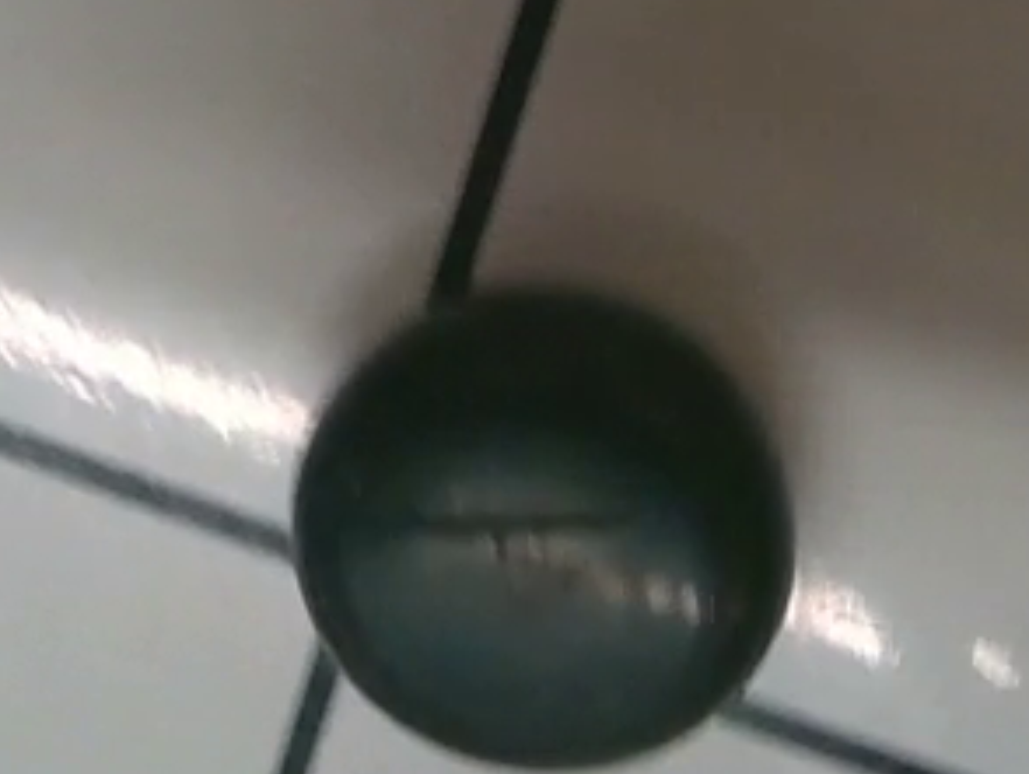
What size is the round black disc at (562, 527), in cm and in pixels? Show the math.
True size ≈ 4.8 cm
Opposite edges: (292, 527), (789, 527)
Apparent size = 789 - 292 = 497 px
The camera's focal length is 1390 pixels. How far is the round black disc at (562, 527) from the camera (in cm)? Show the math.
Distance from the camera = focal length × true size / apparent size = 1390 × 4.8 / 497 = 13.4 cm
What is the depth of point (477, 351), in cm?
13.4
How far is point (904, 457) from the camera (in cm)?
14.0
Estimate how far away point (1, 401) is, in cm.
15.6
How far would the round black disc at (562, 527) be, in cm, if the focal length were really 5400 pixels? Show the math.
Distance from the camera = focal length × true size / apparent size = 5400 × 4.8 / 497 = 52.2 cm
